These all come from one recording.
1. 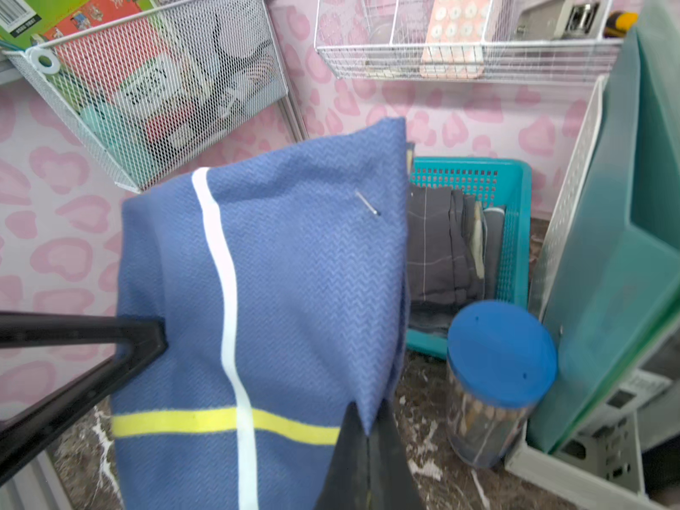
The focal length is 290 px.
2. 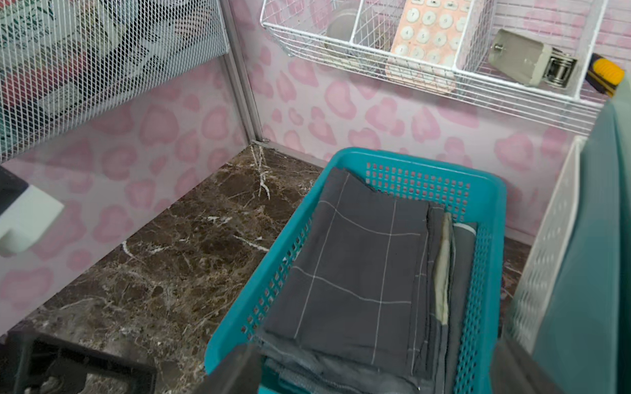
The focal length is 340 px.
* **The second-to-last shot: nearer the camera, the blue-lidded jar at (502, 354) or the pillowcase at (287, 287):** The pillowcase
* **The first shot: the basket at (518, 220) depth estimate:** 15 inches
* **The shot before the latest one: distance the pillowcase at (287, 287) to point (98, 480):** 20 inches
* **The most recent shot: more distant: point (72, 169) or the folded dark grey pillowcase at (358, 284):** Point (72, 169)
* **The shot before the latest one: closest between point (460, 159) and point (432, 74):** Point (432, 74)
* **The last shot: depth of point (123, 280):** 23 inches
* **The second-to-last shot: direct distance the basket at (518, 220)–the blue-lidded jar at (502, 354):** 11 inches
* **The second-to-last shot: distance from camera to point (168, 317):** 6 inches
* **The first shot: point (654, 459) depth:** 8 inches
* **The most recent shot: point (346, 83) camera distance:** 23 inches
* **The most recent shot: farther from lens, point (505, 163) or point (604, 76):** Point (505, 163)
